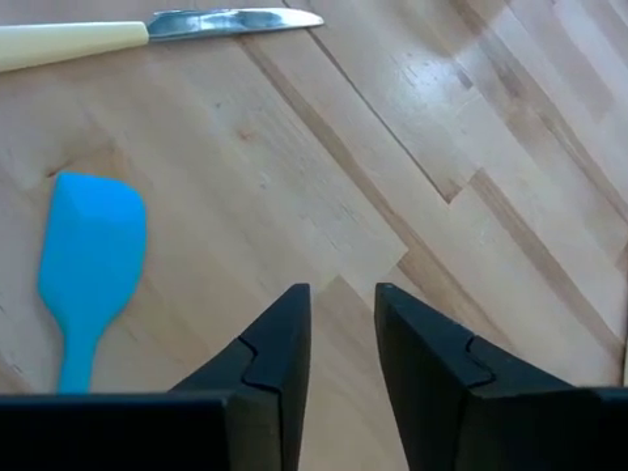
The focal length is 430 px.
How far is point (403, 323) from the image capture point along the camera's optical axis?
8.4cm

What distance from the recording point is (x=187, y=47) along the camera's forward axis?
221 millimetres

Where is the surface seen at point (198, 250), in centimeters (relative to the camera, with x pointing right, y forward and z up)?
(-5.5, 20.1, -0.7)

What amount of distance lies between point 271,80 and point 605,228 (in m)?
0.271

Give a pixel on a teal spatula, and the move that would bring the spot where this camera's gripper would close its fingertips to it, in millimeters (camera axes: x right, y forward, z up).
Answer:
(88,267), offset (-104, 67, 4)

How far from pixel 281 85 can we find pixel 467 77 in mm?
143

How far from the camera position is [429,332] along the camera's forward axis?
78 millimetres

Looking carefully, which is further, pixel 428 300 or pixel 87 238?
pixel 428 300

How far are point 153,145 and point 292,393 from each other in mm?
169

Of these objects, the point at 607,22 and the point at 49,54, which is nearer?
the point at 49,54

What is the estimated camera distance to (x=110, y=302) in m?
0.177

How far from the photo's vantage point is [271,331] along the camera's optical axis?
0.077 metres

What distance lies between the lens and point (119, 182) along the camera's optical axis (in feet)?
0.622

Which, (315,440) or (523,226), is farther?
(523,226)

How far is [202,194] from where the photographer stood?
207mm

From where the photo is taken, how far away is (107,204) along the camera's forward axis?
0.606 ft

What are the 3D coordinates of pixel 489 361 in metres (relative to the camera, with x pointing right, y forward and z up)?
(0.028, 0.067, -0.020)

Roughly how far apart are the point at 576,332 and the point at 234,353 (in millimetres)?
291
